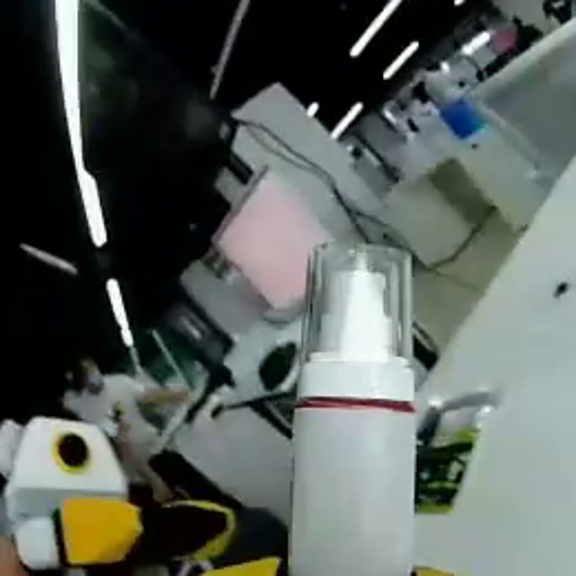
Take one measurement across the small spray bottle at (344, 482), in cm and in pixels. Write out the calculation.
Actual span ≈ 2.7 cm
Opposite edges: (294, 481), (413, 485)
Apparent span = sqrt((413 - 294)^2 + (485 - 481)^2) = 119 px
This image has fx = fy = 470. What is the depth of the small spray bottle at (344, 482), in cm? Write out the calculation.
Depth = focal length * actual span / apparent span = 470 * 2.7 / 119 = 10.7 cm
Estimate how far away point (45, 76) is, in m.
1.92
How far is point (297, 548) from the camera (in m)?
0.10
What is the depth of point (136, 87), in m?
0.59
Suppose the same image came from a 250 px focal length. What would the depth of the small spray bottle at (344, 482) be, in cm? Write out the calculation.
Depth = focal length * actual span / apparent span = 250 * 2.7 / 119 = 5.7 cm
